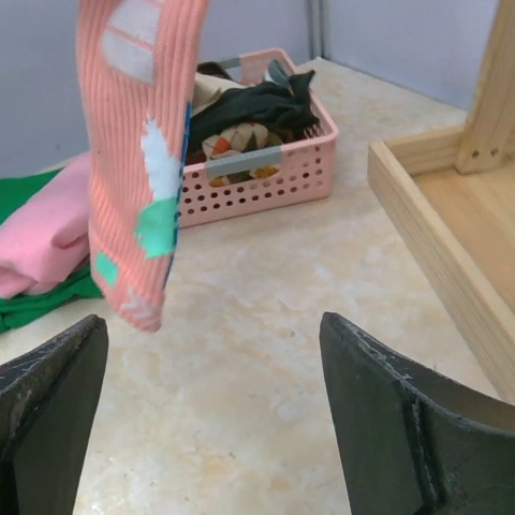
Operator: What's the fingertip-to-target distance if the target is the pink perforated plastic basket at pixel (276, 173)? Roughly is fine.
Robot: ~0.37 meters
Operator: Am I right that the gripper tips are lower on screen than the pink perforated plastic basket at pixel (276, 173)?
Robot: yes
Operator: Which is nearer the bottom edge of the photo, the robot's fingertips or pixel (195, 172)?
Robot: the robot's fingertips
